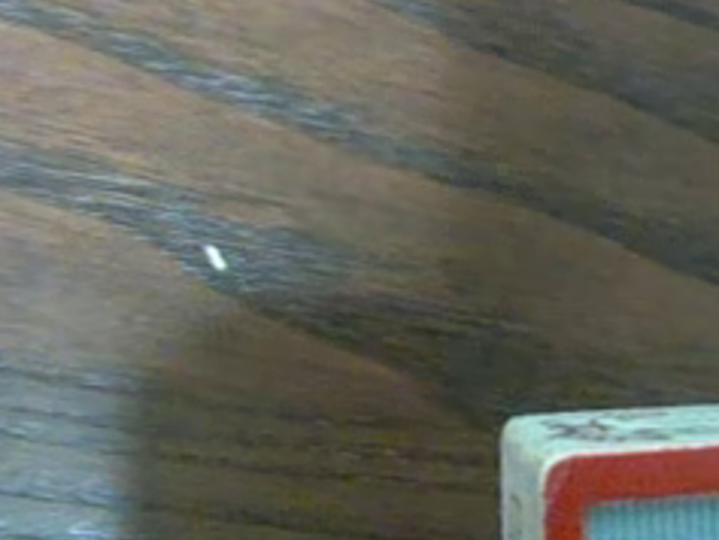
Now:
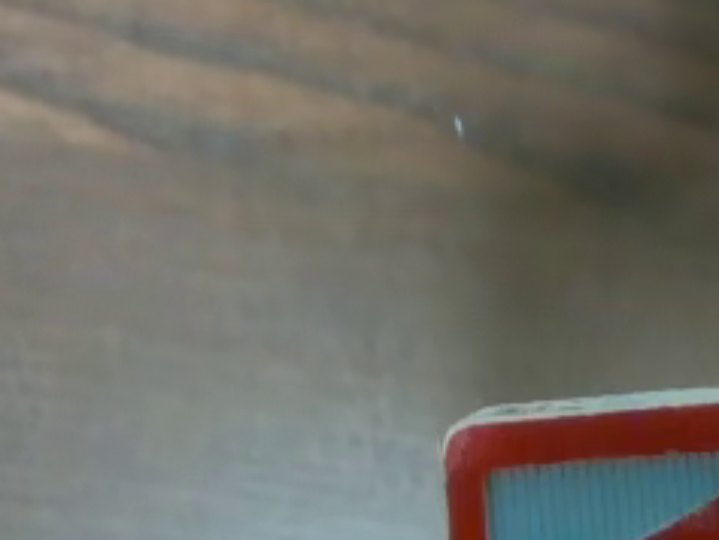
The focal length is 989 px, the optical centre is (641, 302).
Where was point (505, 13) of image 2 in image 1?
[350, 17]
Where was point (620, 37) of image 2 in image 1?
[581, 93]
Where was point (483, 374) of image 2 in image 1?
out of view
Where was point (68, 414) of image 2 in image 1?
out of view
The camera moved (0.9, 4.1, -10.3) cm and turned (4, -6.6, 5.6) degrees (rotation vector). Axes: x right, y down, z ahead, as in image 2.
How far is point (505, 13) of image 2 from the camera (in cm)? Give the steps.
Same point in image 1: (350, 17)
Lens distortion: small
Corrected for the turn = (350, 17) rotated by (-4, 6.6, -5.6) degrees = (452, 120)
Disparity in y = 120 - 13 = 107 px
Pixels from centre = 120 - 302 = -182 px
Depth = (focal length * move down - pixels from centre * move ahead) / disparity = (989 * 4.1 - (-182) * (-10.3)) / 107 = (4054.9 - 1874.6) / 107 = 2180.3 / 107 = 20.4 cm
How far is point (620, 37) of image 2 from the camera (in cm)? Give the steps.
Same point in image 1: (581, 93)
Lens distortion: small
Corrected for the turn = (581, 93) rotated by (-4, 6.6, -5.6) degrees = (678, 166)
Disparity in y = 166 - 37 = 129 px
Pixels from centre = 166 - 302 = -136 px
Depth = (focal length * move down - pixels from centre * move ahead) / disparity = (989 * 4.1 - (-136) * (-10.3)) / 129 = (4054.9 - 1400.8) / 129 = 2654.1 / 129 = 20.6 cm
